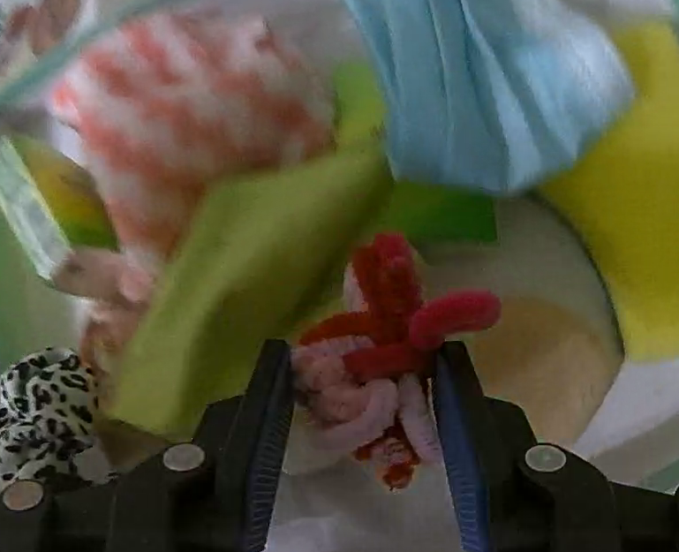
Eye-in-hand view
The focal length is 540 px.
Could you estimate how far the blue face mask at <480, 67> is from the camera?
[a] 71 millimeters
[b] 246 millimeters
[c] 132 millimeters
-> c
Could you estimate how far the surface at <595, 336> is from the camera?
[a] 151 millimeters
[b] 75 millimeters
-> a
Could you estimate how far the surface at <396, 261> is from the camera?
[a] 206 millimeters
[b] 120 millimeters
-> b
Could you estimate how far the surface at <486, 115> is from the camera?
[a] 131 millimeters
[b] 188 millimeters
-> a
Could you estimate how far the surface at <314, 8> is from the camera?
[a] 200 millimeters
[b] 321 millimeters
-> a
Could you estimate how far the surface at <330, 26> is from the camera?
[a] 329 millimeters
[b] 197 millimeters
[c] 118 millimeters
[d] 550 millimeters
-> b
